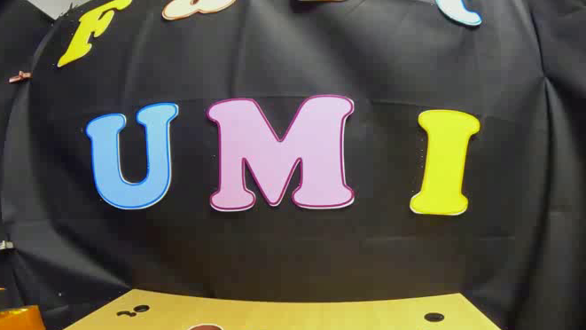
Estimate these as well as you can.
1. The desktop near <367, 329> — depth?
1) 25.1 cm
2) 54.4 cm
2) 54.4 cm
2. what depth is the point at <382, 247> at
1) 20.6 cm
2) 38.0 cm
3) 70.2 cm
3) 70.2 cm
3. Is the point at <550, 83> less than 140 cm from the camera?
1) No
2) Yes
2) Yes
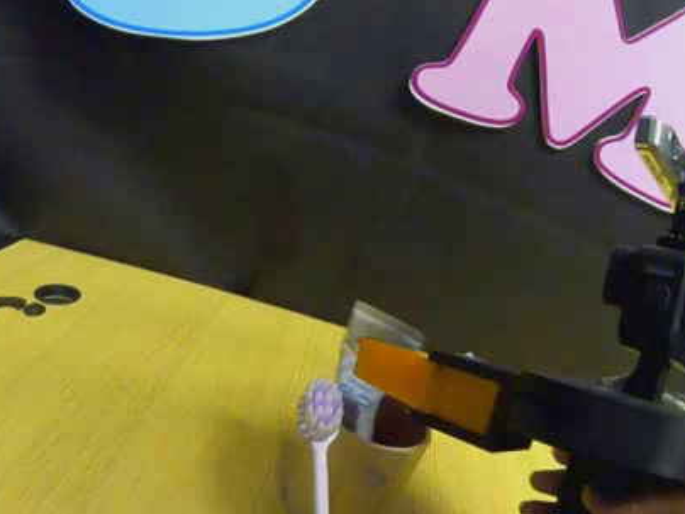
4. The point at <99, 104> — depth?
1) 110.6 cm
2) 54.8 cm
2) 54.8 cm
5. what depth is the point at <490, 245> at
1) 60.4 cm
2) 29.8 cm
1) 60.4 cm
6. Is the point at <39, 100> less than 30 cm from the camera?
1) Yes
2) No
2) No
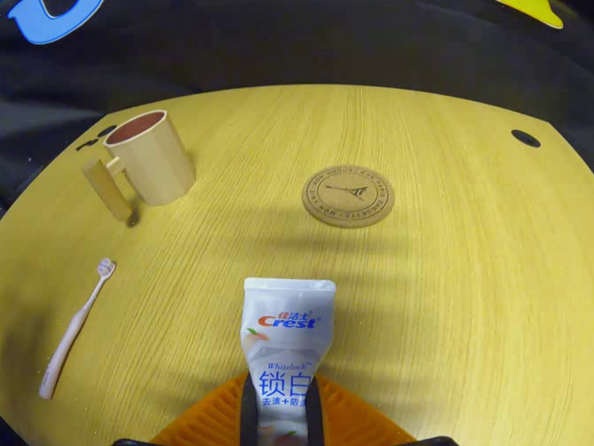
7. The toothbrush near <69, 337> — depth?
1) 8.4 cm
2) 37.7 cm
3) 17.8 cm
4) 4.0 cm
3) 17.8 cm
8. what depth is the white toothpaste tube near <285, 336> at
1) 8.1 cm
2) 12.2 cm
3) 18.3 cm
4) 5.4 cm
2) 12.2 cm
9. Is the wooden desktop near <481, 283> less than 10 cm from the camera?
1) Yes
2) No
2) No
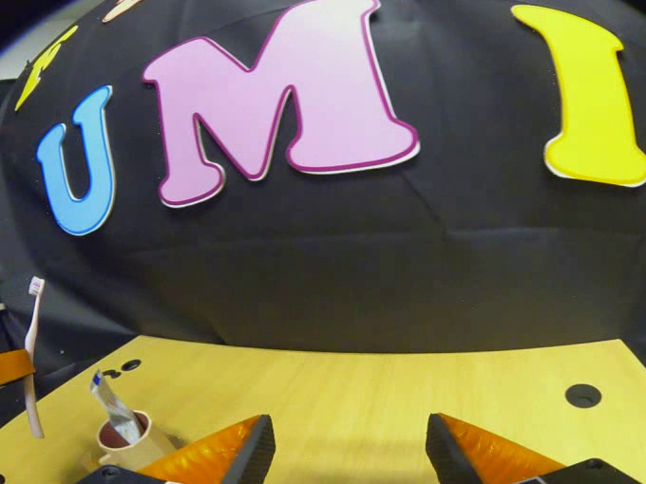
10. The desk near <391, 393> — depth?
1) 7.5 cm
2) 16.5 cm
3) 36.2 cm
3) 36.2 cm
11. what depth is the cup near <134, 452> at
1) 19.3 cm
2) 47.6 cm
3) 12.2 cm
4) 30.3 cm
1) 19.3 cm
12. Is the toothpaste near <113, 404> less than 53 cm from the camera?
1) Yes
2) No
1) Yes
